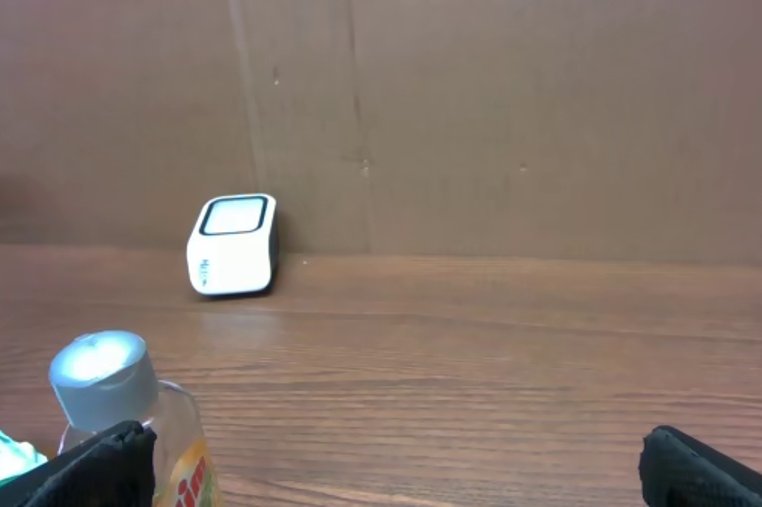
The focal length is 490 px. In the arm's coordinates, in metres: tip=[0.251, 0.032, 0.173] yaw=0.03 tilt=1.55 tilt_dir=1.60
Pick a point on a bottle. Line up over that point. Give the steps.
Bottle: at (186, 471)
Where the gripper would land: below the picture
Offset right in the picture ≈ -0.093 m
Offset up in the picture ≈ 0.071 m
Picture right, in the arm's axes = (cos(yaw), sin(yaw)) = (cos(0.03), sin(0.03)) = (1.000, 0.030)
Picture up, in the arm's axes = (-sin(yaw), cos(yaw)) = (-0.030, 1.000)
Move = offset right × picture right + offset up × picture up = -0.093 × (1.000, 0.030) + 0.071 × (-0.030, 1.000) = (-0.095, 0.068) m
Goal = tip + move = (0.251, 0.032) + (-0.095, 0.068) = (0.156, 0.100) m
Length of the move = √((-0.095)² + 0.068²) = 0.117 m
Already lined up (within 0.02 m)? 0.117 ≥ 0.02, so no
